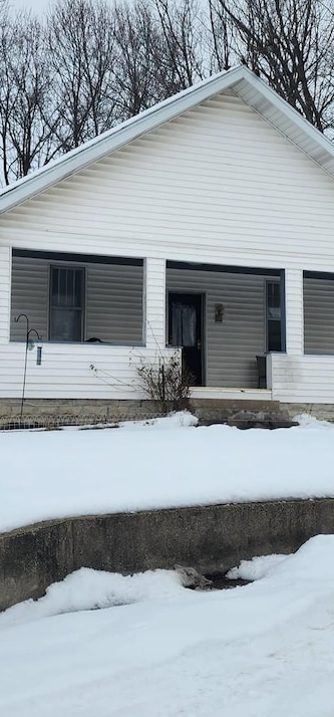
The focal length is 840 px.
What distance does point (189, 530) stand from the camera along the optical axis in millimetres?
6137

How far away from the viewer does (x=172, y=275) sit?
1617cm

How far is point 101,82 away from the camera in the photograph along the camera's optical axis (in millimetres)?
32509

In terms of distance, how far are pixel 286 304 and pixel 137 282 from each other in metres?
3.19

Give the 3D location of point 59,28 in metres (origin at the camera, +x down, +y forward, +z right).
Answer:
(-13.30, 33.81, -4.33)

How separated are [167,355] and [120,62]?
73.0 feet

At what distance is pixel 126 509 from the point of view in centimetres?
591

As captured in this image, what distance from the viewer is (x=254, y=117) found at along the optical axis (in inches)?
555

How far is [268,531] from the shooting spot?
21.4 feet

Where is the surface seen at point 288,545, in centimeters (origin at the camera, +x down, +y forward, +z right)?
(145, 660, 94)

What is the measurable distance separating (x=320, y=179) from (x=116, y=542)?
10.1m

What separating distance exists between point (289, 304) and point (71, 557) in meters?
9.16

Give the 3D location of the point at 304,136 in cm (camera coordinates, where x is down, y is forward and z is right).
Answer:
(-373, 1407, 231)

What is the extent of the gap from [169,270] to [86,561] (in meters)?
10.7

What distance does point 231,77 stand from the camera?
44.8 ft

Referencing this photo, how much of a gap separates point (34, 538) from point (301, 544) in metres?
2.35

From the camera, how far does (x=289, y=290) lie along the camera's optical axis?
46.0 ft

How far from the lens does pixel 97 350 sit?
12717mm
